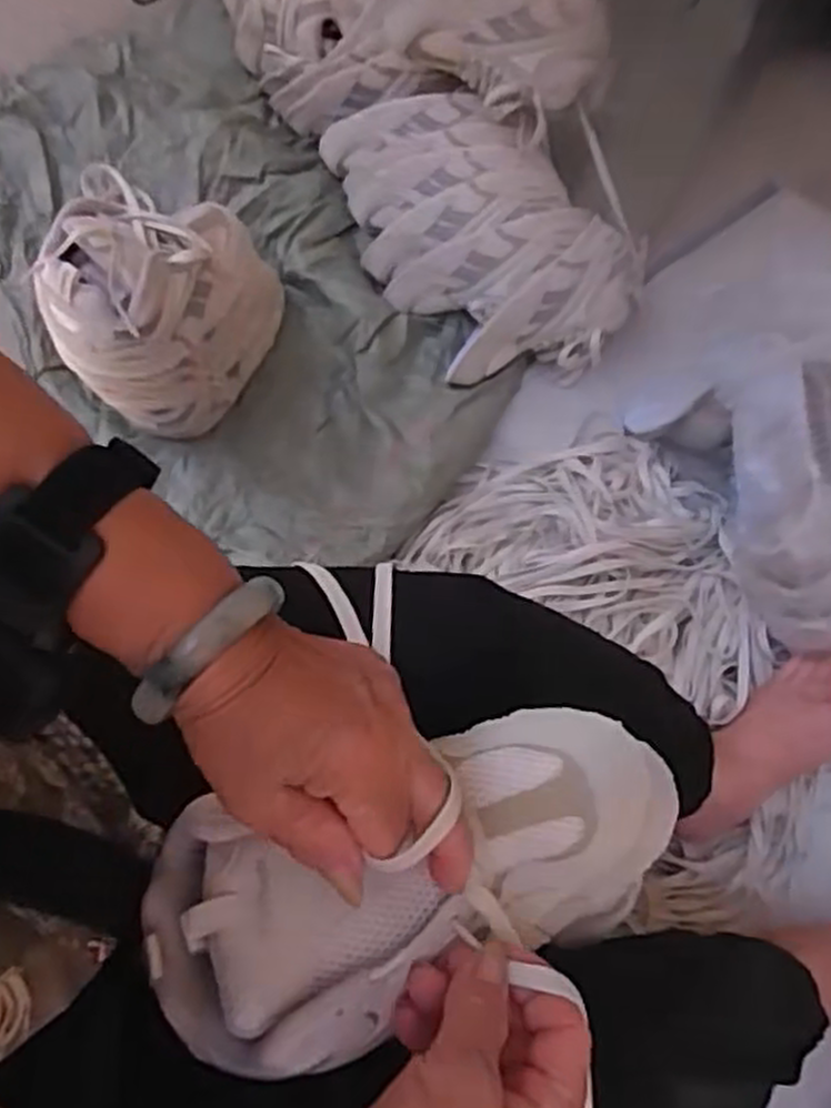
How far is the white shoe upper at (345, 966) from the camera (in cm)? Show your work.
Edges: (149, 967), (676, 821)
Physical span ≈ 22.7 cm
Span in the image = √((676 - 149)² + (967 - 821)²) = 547 px
Focal length ≈ 870 px
Distance from the camera = focal length · physical span / span in the image = 870 · 22.7 / 547 = 36.1 cm
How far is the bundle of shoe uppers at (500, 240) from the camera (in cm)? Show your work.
Edges: (383, 101), (583, 367)
Physical span ≈ 32.7 cm
Span in the image = √((583 - 383)² + (367 - 101)²) = 333 px
Distance from the camera = focal length · physical span / span in the image = 870 · 32.7 / 333 = 85.4 cm
